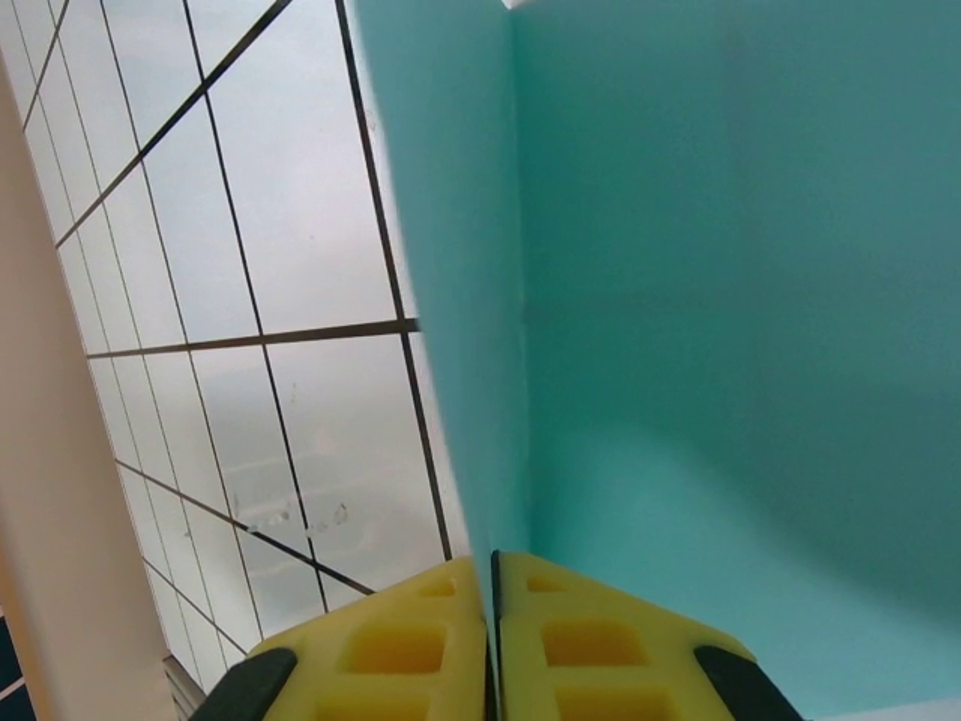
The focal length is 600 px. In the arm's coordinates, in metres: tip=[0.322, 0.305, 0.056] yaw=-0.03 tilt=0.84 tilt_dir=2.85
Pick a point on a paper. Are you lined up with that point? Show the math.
Paper: at (721, 301)
Going straight down, the gripper lands at: (648, 492)
Gap right in the picture ≈ 0.013 m
Gap up in the picture ≈ 0.041 m
Picture right, in the arm's axes = (cos(yaw), sin(yaw)) = (cos(-0.03), sin(-0.03)) = (1.000, -0.030)
Picture up, in the arm's axes = (-sin(yaw), cos(yaw)) = (0.030, 1.000)
Move = gap right × picture right + gap up × picture up = 0.013 × (1.000, -0.030) + 0.041 × (0.030, 1.000) = (0.014, 0.041) m
New position = tip + move = (0.322, 0.305) + (0.014, 0.041) = (0.336, 0.346) m
Distance to move = √(0.014² + 0.041²) = 0.043 m
Lined up (within 0.02 m)? 0.043 ≥ 0.02, so no
